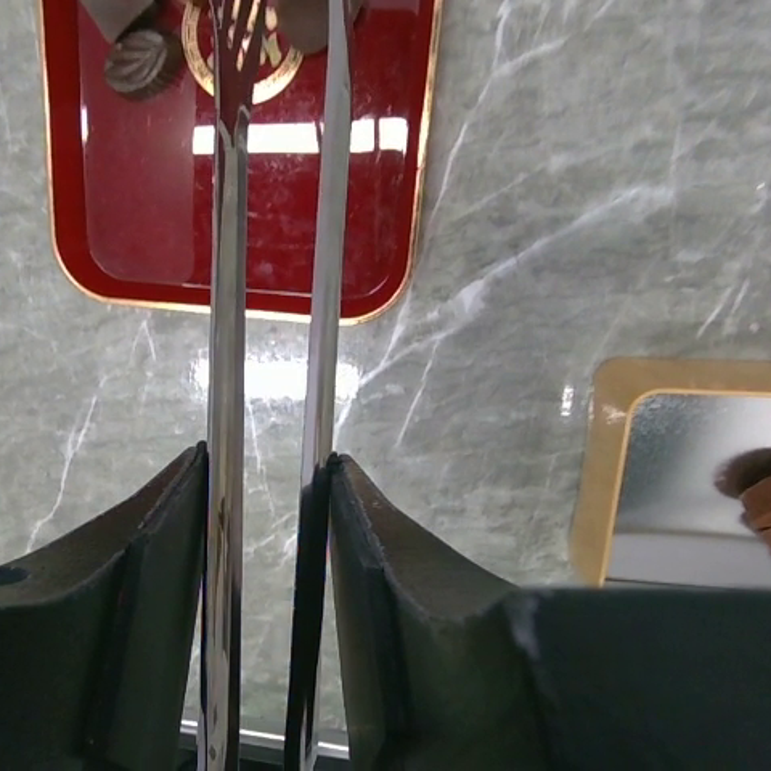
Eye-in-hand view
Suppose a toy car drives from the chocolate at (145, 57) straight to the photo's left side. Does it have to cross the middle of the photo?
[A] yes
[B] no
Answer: B
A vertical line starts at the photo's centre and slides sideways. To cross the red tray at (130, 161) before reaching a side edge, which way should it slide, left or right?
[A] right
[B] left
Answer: B
